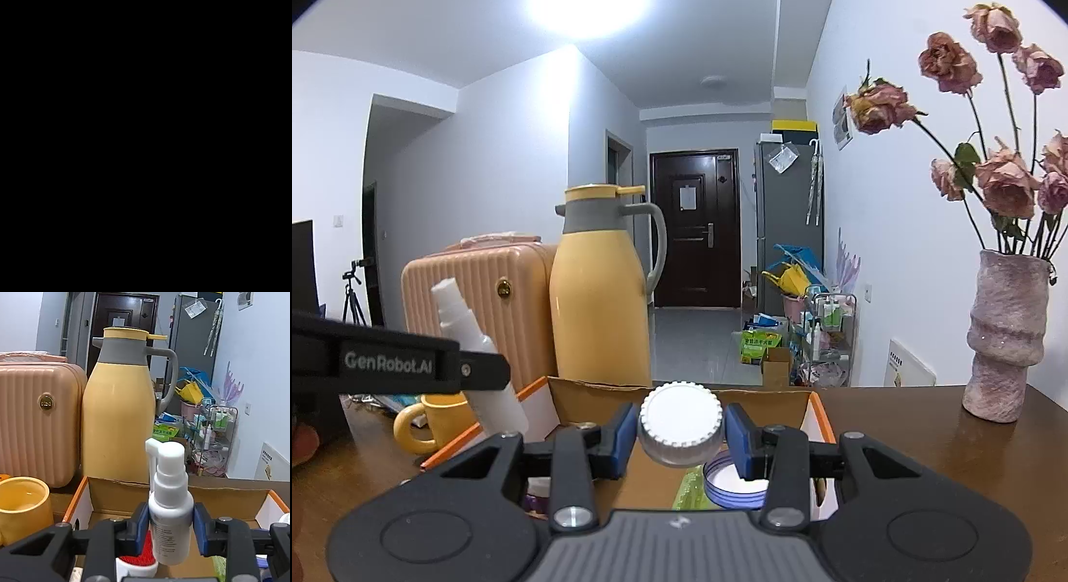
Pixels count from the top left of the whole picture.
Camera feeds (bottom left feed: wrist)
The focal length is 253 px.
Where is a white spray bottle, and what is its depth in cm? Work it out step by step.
Pixel: (170, 511)
Edges: (148, 502), (194, 500)
Span in the image = sqrt((194 - 148)^2 + (502 - 500)^2) = 46 px
Physical span ≈ 2.5 cm
Depth = focal length * physical span / span in the image = 253 * 2.5 / 46 = 13.8 cm
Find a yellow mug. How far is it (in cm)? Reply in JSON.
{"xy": [14, 515], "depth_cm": 26.7}
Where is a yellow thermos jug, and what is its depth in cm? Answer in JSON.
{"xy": [119, 410], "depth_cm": 41.4}
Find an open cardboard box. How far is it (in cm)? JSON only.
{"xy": [128, 496], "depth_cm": 41.3}
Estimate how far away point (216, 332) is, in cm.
276.7
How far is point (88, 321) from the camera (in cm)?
402.5
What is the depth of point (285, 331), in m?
1.326
